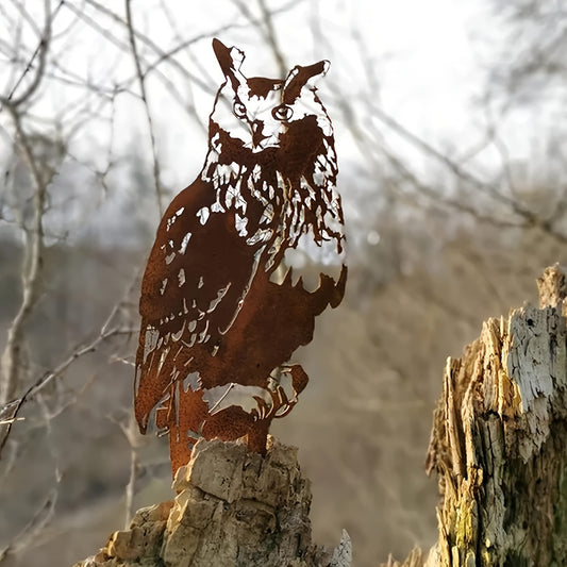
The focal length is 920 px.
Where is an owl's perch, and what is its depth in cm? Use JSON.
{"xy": [228, 516], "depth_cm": 63.9}
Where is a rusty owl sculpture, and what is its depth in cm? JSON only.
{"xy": [240, 266], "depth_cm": 66.8}
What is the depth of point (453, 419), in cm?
76.6
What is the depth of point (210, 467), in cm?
63.8
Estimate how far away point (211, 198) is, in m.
0.66
